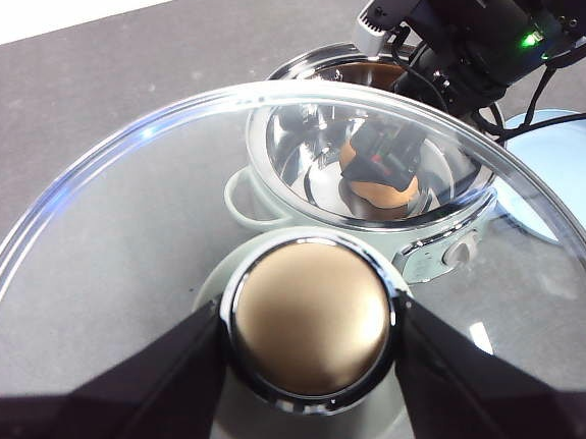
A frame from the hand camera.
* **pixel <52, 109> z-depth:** 0.656 m
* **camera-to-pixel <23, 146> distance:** 0.620 m
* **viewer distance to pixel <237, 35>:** 0.724 m
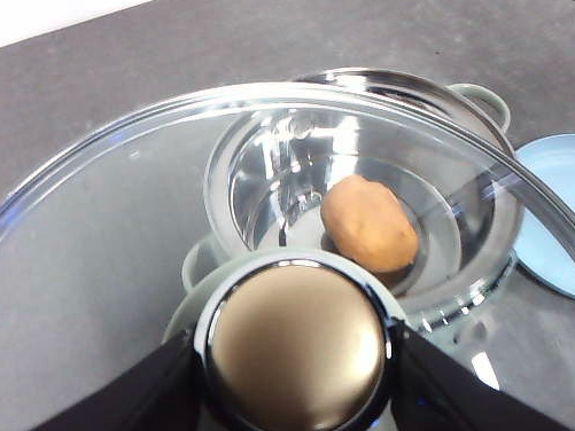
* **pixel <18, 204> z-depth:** 0.159 m
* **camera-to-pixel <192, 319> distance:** 0.126 m
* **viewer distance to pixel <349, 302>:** 0.110 m
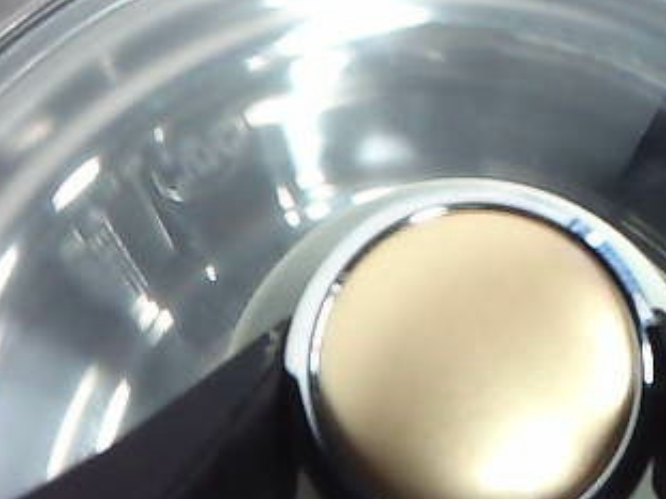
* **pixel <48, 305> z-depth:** 0.191 m
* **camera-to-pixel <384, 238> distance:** 0.117 m
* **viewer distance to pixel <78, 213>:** 0.190 m
